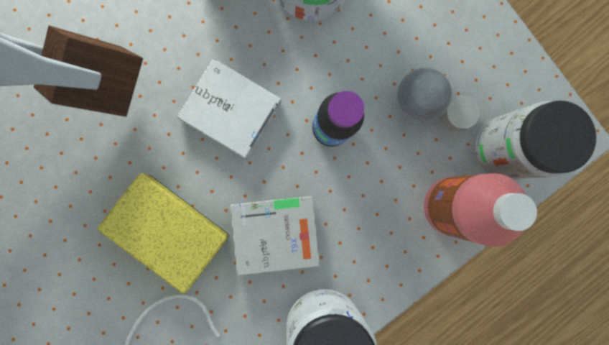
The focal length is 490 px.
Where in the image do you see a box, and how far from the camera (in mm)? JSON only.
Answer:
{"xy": [274, 235], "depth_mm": 508}

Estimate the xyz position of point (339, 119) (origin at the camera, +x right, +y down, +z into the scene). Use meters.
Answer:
(0.030, -0.045, 0.419)

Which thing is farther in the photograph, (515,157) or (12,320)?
(12,320)

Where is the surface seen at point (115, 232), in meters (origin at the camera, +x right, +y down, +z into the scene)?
(-0.191, 0.061, 0.497)

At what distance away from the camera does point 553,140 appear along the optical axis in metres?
0.438

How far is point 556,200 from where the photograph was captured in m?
1.370

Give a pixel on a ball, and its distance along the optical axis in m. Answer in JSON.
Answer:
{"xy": [424, 94], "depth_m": 0.494}

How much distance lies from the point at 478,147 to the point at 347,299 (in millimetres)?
216

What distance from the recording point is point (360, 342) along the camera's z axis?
1.391ft

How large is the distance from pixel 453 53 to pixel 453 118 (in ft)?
0.266

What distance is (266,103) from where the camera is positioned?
514mm

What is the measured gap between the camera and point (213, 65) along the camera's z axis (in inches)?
20.20

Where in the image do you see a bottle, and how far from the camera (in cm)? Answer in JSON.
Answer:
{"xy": [480, 208], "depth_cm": 42.2}

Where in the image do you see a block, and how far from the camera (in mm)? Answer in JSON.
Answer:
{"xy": [95, 59], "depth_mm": 431}

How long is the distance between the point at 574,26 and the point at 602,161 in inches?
15.32

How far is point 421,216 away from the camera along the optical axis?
545mm

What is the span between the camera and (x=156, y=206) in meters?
0.500

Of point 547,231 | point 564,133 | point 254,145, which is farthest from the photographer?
point 547,231

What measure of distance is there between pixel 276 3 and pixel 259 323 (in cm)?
35.1

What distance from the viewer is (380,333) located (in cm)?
133.2

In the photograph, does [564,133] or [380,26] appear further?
[380,26]
